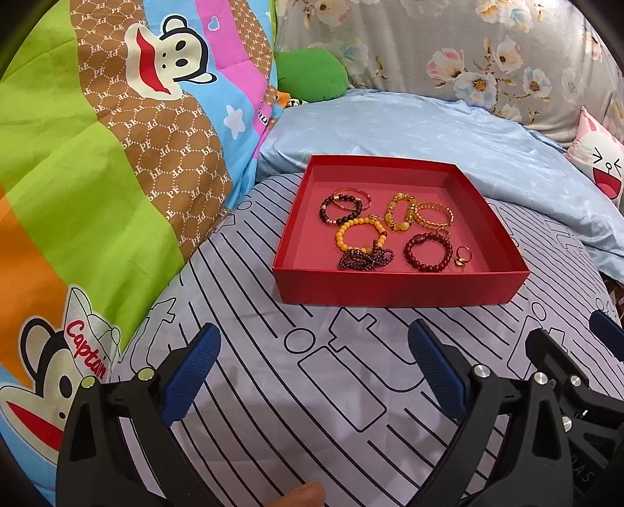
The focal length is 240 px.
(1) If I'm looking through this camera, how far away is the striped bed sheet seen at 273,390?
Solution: 16.2 cm.
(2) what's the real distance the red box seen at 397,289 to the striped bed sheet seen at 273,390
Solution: 12.8 cm.
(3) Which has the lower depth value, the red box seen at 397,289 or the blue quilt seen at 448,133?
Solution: The red box.
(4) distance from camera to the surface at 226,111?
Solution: 32.6 cm.
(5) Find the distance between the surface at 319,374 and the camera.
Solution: 17.0 cm.
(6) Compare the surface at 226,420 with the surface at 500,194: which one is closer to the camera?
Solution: The surface at 226,420.
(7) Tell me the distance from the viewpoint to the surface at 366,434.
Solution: 13.2 cm.
